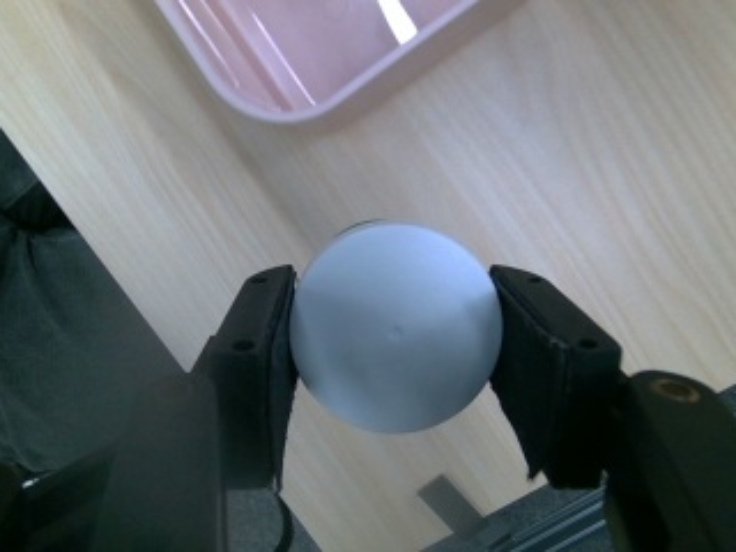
From where the picture was taken, point x=83, y=118 is about 26.5 centimetres away.
By my estimate, point x=169, y=49 is 25.7 centimetres from the camera.
The depth at point x=334, y=330 is 9.2 centimetres.
The camera sees point x=698, y=182 at a depth of 27.2 centimetres.
Measured from the camera, point x=320, y=279 is 9.2 centimetres away.
Point x=435, y=385 appears at a camera distance of 9.3 centimetres.
